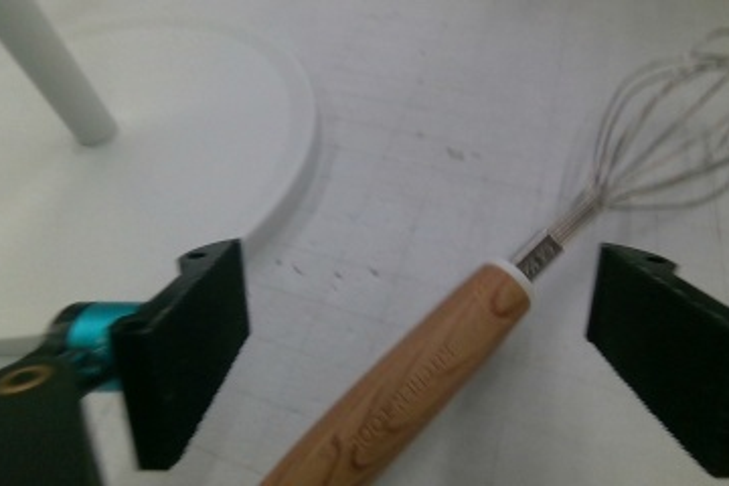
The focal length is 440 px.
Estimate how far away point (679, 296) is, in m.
0.075
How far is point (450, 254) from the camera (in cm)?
17.8
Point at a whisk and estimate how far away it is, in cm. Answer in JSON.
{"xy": [669, 165], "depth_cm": 20.2}
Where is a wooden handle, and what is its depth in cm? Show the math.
Pixel: (375, 420)
Edges: (374, 367), (428, 421)
Apparent size = sqrt((428 - 374)^2 + (421 - 367)^2) = 76 px
Physical size: about 2.3 cm
Depth = focal length * physical size / apparent size = 440 * 2.3 / 76 = 13.3 cm
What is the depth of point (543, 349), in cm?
15.4
